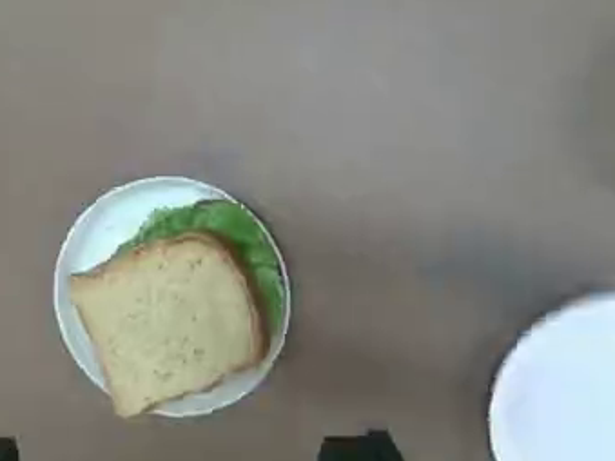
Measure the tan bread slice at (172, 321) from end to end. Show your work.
Actual size ~ 10.7 cm
Endpoints: (143, 246), (200, 391)
Size in the image = sqrt((200 - 143)**2 + (391 - 246)**2) = 156 px
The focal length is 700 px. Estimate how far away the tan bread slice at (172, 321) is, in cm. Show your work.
Depth = focal length * actual size / size in the image = 700 * 10.7 / 156 = 48.0 cm
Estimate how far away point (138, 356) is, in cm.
49.7
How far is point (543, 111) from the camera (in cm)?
48.7
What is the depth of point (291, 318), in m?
0.538
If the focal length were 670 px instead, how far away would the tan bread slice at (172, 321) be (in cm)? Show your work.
Depth = focal length * actual size / size in the image = 670 * 10.7 / 156 = 46.0 cm
